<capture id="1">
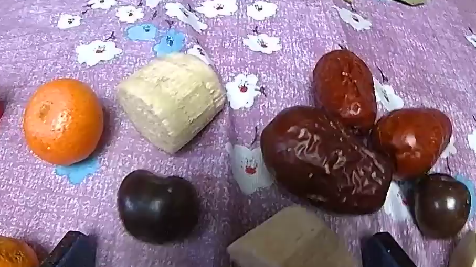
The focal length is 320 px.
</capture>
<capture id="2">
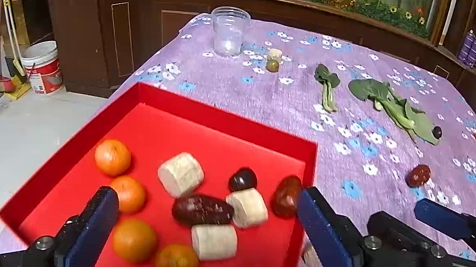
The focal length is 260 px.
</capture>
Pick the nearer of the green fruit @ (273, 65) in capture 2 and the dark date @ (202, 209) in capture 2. Looks like the dark date.
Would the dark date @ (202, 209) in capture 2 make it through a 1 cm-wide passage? nope
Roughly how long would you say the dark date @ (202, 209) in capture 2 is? Somewhere around 4.9 cm.
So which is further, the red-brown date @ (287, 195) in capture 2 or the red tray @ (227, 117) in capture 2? Looks like the red tray.
